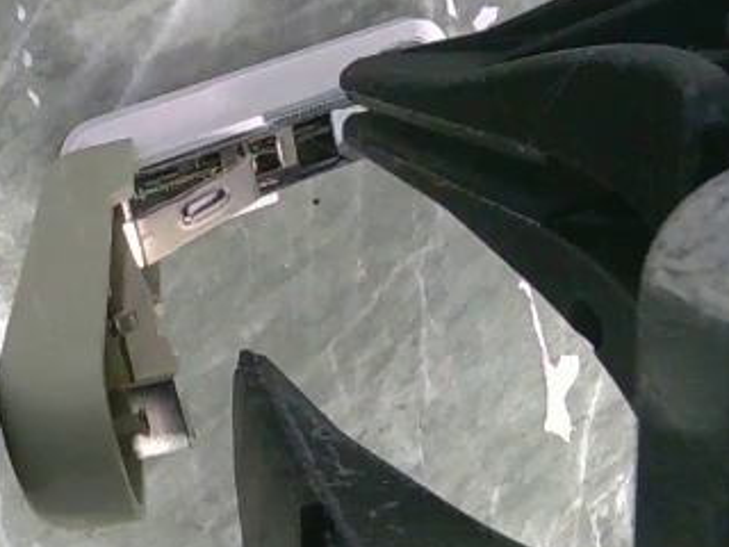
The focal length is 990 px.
[request] In this image, which is closer: pixel (684, 190) or pixel (190, 372)?
[reply] pixel (684, 190)
[request] Work out whether pixel (588, 290) or pixel (513, 288) is the more distant one.
[reply] pixel (513, 288)
[request] Please tell me the depth of pixel (276, 381) as seen from the camera.
[reply] 13 centimeters
[request] In this picture, how far from the camera is pixel (429, 301)?
[reply] 30 centimeters
[request] Along the viewing direction, how far away is pixel (427, 203)?
[reply] 29 centimeters
[request] How far is it from pixel (429, 301) over to pixel (684, 190)?
[reply] 18 centimeters
